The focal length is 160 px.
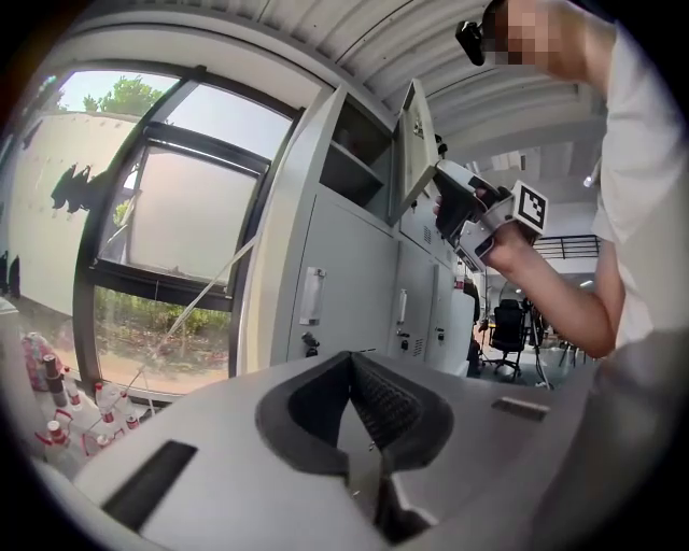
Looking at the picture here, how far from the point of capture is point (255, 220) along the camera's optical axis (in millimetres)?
818

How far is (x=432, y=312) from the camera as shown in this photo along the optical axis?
24.91 inches

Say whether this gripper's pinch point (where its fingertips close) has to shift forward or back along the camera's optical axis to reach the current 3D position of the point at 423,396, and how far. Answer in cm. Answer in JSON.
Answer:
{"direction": "back", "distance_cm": 5.6}

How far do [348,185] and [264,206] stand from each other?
0.540 meters

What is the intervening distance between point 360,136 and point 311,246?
1.894 feet

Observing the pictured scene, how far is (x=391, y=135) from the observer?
519 mm

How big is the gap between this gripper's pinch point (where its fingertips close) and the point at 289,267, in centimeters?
20.2

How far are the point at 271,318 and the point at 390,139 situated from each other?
74.8 centimetres

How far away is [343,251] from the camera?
1.131 ft

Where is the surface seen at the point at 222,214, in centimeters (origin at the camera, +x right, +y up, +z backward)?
(-70.7, 34.0, -76.9)

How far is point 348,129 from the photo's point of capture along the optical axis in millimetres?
512

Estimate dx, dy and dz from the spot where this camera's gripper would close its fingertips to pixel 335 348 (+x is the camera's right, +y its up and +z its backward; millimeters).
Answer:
(-31, -103, -216)

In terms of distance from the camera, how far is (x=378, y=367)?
0.085 m

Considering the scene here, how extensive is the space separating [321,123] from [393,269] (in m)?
0.454

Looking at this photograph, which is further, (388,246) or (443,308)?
(443,308)

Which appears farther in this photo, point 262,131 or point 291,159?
point 262,131

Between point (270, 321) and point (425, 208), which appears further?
point (425, 208)

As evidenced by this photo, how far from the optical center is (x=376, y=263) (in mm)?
411

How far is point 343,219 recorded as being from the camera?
0.347 metres

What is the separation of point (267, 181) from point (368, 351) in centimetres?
102.4

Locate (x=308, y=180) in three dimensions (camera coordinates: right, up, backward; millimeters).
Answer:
(-75, 187, -294)

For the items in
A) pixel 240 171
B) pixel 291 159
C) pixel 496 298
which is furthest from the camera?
pixel 496 298

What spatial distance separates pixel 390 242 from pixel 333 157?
318mm

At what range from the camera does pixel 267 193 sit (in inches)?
33.12

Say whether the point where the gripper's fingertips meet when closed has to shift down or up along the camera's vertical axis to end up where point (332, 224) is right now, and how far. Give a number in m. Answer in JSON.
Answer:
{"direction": "up", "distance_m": 0.157}

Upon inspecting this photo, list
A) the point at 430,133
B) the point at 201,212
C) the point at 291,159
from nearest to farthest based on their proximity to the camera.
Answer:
the point at 430,133
the point at 291,159
the point at 201,212

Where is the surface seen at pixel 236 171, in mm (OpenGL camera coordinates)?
(-675, 632, -792)
